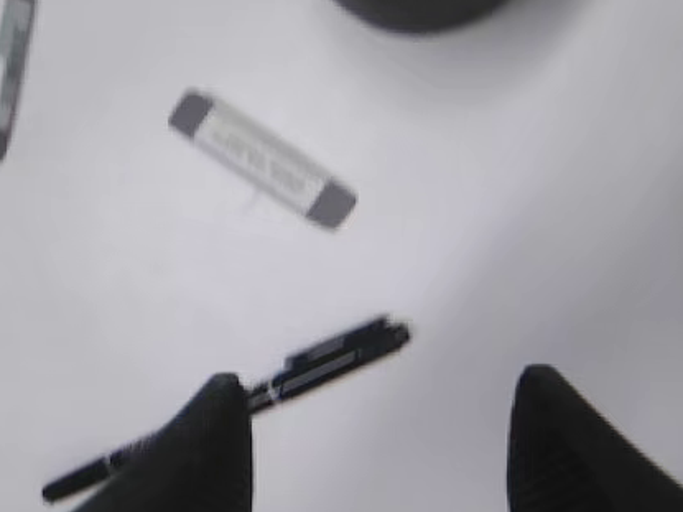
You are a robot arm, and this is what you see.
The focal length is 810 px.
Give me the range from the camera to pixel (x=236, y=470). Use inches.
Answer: 4.4in
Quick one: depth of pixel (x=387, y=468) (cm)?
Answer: 27.8cm
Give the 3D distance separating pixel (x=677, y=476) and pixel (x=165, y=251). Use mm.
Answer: 189mm
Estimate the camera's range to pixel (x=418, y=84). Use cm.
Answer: 26.1cm
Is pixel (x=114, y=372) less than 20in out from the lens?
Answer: yes
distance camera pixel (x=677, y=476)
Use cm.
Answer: 26.8cm
